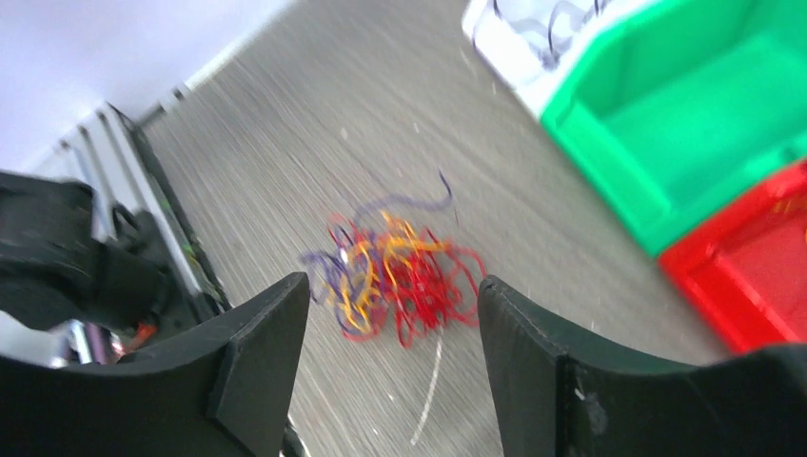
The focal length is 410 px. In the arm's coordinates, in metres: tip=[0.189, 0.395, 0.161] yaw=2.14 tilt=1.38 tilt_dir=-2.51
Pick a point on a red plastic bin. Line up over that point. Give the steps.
Red plastic bin: at (732, 283)
Where the gripper would land: (460, 360)
Error right in the image ≈ 0.144 m
Error up in the image ≈ 0.017 m
Image right, in the arm's axes = (cos(yaw), sin(yaw)) = (cos(2.14), sin(2.14)) = (-0.539, 0.842)
Image up, in the arm's axes = (-sin(yaw), cos(yaw)) = (-0.842, -0.539)
Move = error right × image right + error up × image up = 0.144 × (-0.539, 0.842) + 0.017 × (-0.842, -0.539) = (-0.092, 0.112) m
Goal = tip + move = (0.189, 0.395) + (-0.092, 0.112) = (0.097, 0.507) m
Length of the move = √((-0.092)² + 0.112²) = 0.145 m
Lined up before moving (within 0.02 m)? 0.145 ≥ 0.02, so no
